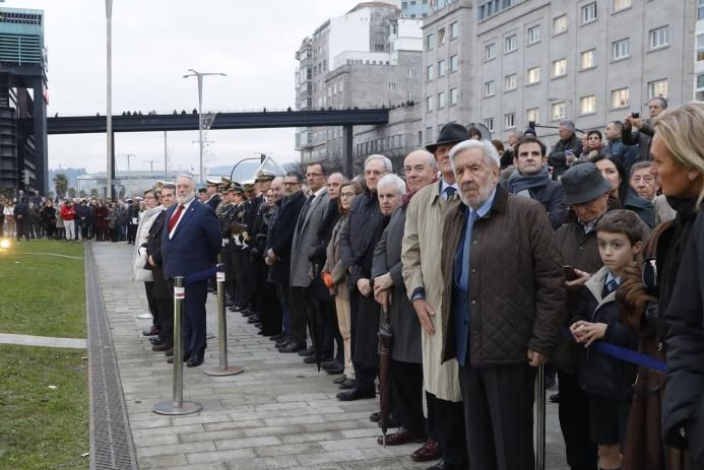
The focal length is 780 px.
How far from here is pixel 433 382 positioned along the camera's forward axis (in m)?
5.02

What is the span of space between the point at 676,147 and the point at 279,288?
25.1ft

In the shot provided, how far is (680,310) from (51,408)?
5.58 m

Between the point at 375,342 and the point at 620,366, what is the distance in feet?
10.0

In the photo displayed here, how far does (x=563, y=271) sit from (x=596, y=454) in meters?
1.52

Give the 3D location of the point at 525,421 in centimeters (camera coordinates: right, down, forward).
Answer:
(89, 96, 402)

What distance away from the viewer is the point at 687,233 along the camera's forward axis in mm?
2646

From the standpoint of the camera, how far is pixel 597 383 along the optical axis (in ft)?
13.5

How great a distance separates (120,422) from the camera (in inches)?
247

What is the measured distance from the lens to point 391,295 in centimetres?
597

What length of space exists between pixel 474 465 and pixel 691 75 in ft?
159

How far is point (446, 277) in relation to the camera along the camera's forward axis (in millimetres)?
4282

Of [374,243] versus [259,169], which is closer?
[374,243]

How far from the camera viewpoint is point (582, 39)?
2243 inches

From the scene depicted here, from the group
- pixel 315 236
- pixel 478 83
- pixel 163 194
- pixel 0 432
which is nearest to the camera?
pixel 0 432

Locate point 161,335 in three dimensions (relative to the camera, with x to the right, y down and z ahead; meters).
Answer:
(-2.45, 1.29, 9.86)

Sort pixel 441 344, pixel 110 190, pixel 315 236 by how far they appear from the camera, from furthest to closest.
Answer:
pixel 110 190, pixel 315 236, pixel 441 344

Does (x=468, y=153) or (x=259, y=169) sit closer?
(x=468, y=153)

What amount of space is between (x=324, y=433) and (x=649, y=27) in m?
50.6

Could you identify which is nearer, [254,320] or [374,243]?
[374,243]

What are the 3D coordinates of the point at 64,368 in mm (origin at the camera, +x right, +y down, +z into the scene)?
(-3082, 1437, 8188)

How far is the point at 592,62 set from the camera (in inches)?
2203

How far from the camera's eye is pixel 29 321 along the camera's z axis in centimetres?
1103
